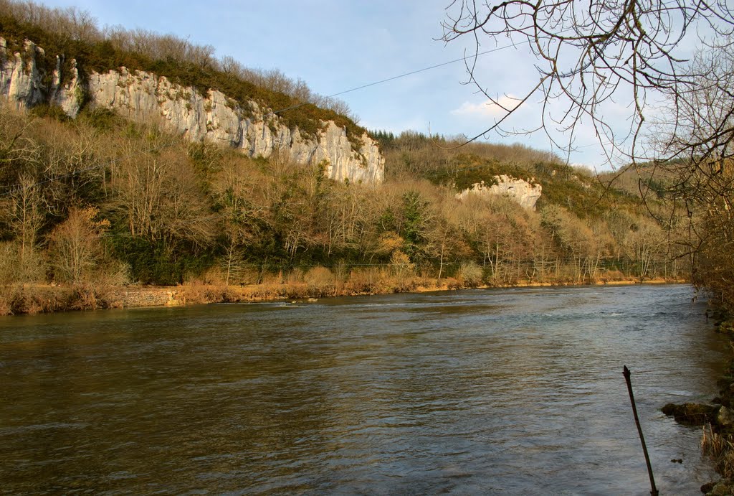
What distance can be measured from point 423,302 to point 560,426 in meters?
29.4

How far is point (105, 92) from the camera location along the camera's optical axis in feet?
246

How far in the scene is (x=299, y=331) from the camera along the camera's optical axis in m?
22.5

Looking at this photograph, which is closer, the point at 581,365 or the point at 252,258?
the point at 581,365

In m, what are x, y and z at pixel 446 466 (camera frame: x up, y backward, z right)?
(-3.09, -7.72, 1.12)

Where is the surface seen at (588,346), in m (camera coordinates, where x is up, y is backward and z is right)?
(-3.22, -17.86, 7.28)

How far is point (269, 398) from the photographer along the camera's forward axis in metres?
11.6

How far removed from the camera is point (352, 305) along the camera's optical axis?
121ft

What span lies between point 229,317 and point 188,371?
1457 centimetres

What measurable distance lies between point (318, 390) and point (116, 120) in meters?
68.8

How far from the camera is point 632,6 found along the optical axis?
3.14 metres

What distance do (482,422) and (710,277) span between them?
13.4 m

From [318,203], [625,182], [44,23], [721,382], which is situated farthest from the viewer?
[44,23]

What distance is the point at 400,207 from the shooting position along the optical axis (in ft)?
222

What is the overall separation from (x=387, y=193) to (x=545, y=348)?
55.3 m

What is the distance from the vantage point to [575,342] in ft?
61.9

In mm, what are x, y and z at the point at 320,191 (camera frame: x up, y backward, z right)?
(6187, -59438, -5051)

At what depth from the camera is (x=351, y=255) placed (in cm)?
6034

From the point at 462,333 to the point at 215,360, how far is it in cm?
967

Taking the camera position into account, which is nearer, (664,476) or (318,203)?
(664,476)

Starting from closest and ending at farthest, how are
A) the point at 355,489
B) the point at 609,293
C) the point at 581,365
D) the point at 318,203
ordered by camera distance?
the point at 355,489, the point at 581,365, the point at 609,293, the point at 318,203

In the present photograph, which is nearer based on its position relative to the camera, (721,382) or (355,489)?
(355,489)

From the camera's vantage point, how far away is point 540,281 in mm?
71062
